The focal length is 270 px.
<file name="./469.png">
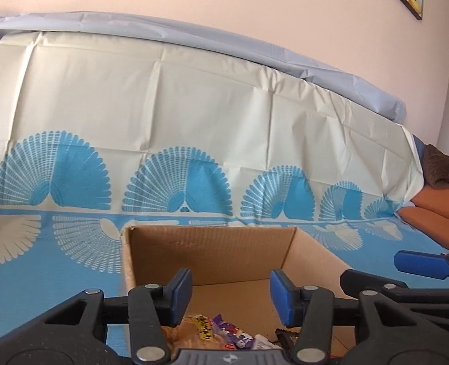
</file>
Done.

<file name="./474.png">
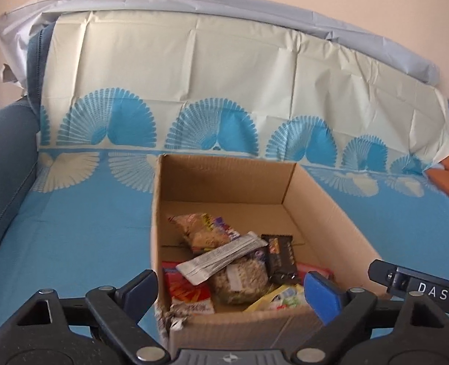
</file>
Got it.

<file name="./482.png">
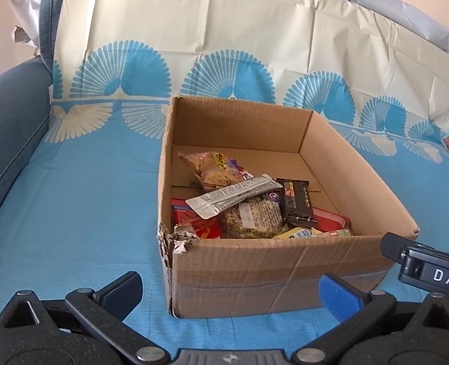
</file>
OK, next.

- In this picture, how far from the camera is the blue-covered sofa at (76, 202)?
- Roughly 39.7 centimeters from the viewpoint.
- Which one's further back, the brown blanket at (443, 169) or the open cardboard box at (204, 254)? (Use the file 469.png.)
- The brown blanket is farther.
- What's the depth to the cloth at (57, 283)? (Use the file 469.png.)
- Maybe 34.7 centimeters.
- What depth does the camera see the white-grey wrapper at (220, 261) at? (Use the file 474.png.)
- 36.2 centimeters from the camera.
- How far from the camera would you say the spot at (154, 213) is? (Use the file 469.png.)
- I'd estimate 58.0 centimeters.
